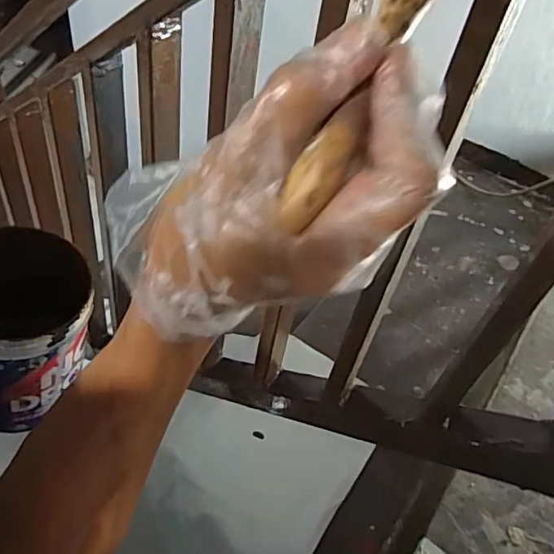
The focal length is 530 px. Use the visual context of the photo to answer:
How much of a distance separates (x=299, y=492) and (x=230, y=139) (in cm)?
56.1

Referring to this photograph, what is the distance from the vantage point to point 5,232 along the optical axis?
0.39 meters

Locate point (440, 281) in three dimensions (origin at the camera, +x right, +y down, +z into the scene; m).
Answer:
(0.285, 0.005, 0.941)

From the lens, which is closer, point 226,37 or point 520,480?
point 226,37

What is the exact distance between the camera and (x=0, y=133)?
0.65m

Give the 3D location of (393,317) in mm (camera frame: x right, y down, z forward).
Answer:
(190, 64, 883)

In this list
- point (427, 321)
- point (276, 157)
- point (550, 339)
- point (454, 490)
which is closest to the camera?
point (276, 157)

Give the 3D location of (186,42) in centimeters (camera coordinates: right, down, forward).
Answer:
(-7.0, -18.2, 39.5)

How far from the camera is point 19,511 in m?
0.31

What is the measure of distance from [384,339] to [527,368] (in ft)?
0.83

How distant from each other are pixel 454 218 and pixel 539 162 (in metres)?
0.24

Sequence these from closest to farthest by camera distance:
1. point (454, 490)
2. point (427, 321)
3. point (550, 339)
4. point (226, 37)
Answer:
point (226, 37) → point (454, 490) → point (550, 339) → point (427, 321)

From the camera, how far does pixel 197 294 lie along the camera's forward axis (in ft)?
0.76

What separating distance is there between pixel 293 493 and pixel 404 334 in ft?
1.05

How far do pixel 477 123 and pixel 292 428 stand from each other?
79.4cm

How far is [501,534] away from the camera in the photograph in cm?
50.4

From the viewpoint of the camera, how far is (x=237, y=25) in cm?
32.1

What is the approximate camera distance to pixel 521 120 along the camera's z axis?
1.09 meters

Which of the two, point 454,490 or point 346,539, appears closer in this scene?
point 454,490

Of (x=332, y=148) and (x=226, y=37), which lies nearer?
(x=332, y=148)

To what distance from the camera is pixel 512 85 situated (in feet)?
3.47

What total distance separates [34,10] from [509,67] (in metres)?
0.92

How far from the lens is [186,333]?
248mm
